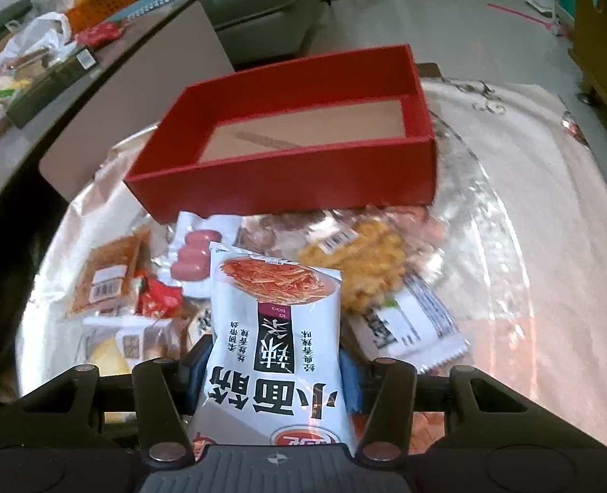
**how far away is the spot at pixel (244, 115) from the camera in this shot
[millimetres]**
453 mm

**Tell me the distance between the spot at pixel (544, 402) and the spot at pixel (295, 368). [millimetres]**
183 mm

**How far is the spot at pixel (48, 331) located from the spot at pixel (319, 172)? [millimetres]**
342 mm

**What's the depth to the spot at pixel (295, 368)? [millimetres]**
113 mm

